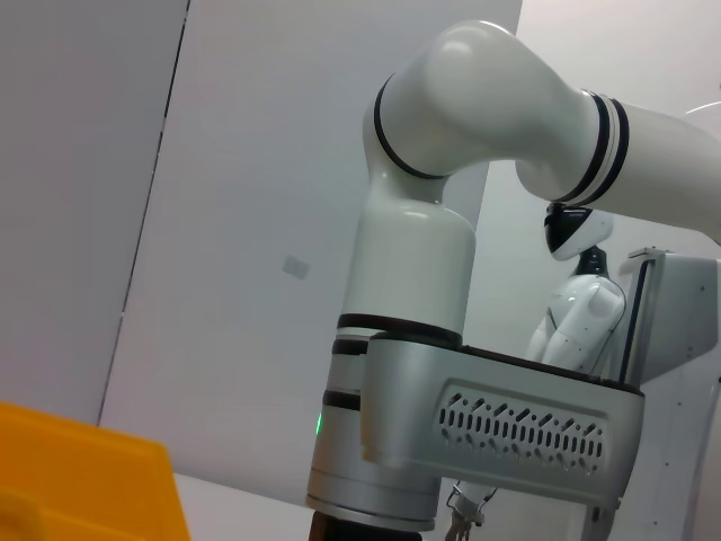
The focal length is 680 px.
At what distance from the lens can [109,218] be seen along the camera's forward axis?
773mm

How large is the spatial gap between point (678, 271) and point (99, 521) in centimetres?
177.7

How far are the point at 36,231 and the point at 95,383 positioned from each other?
237mm

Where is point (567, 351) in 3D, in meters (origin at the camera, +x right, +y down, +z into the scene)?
(0.571, 0.206, 1.840)

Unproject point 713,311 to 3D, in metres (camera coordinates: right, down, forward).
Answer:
(0.969, 0.102, 1.865)

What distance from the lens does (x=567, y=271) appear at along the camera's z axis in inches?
97.81

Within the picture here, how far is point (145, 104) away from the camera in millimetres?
801

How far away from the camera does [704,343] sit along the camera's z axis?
6.123 ft

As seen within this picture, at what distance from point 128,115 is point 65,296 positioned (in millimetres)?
212

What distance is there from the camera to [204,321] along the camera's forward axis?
0.83 meters

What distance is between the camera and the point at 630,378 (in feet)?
6.23

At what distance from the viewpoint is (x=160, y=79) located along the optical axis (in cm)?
82.2

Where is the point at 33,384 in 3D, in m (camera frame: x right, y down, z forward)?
(-0.321, 0.111, 0.696)

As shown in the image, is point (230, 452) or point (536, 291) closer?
point (230, 452)

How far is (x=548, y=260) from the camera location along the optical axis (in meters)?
2.50

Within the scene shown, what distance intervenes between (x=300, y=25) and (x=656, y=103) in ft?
6.71

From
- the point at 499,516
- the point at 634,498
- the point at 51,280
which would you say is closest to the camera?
the point at 51,280

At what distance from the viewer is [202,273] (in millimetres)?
833

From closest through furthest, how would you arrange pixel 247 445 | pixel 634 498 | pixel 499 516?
pixel 247 445, pixel 634 498, pixel 499 516

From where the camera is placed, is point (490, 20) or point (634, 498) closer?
point (490, 20)

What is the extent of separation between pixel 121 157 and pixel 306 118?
219mm

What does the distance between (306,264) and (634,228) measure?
198.7 cm

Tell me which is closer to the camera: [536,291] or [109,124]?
[109,124]
